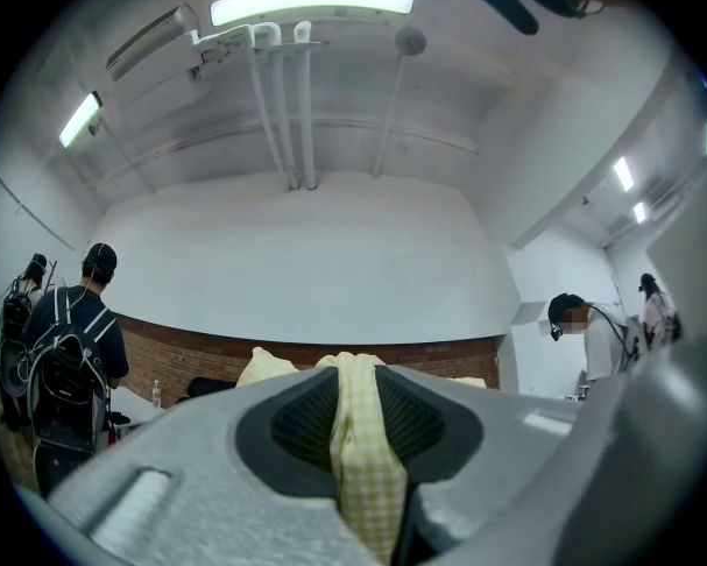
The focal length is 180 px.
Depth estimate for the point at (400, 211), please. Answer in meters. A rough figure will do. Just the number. 1.5
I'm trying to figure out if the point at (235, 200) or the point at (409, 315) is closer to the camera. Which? point at (409, 315)
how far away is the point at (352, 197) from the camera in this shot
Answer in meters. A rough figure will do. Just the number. 1.5
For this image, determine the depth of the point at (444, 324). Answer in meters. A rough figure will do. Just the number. 1.1
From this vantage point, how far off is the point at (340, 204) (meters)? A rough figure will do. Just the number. 1.5
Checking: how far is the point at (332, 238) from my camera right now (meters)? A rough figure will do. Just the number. 1.3
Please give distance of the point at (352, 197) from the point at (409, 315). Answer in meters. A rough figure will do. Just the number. 1.1
